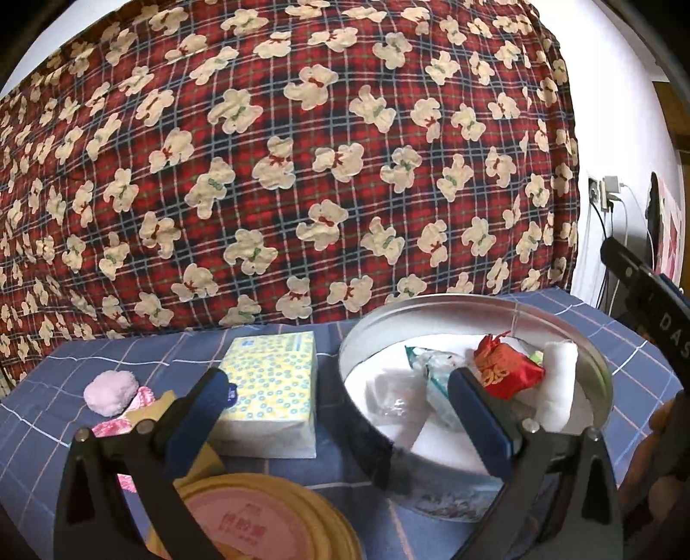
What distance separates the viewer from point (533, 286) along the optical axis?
1.582ft

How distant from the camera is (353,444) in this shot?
17.5 cm

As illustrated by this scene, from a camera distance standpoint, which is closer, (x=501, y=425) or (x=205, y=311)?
(x=501, y=425)

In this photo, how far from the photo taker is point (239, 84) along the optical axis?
26.1 cm

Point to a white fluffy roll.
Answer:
(559,384)

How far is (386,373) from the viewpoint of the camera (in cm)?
27.7

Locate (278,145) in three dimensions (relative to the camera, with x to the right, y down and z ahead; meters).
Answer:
(-0.079, -0.202, 0.310)

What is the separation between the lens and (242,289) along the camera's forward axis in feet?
1.25

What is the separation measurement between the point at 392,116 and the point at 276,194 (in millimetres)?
212

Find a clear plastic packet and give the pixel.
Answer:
[431, 366]

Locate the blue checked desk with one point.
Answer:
(108, 349)

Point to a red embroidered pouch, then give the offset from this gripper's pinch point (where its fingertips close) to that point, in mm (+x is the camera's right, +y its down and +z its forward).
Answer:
(505, 366), offset (142, 26, 53)

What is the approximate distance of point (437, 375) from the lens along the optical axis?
182mm

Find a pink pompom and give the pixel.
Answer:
[111,392]

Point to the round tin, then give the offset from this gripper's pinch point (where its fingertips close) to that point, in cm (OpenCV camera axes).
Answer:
(475, 302), offset (18.4, -2.5, 18.9)

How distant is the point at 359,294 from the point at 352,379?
190mm

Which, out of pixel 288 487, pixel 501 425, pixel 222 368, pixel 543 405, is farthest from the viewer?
pixel 222 368

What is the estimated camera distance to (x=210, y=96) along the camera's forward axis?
10.20 inches

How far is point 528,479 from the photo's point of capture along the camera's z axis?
0.04m

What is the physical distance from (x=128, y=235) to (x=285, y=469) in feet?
1.27

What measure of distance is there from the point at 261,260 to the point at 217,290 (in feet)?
0.28

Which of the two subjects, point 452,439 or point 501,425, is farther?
point 452,439

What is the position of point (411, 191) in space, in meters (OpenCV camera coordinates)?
(0.116, -0.162, 0.382)
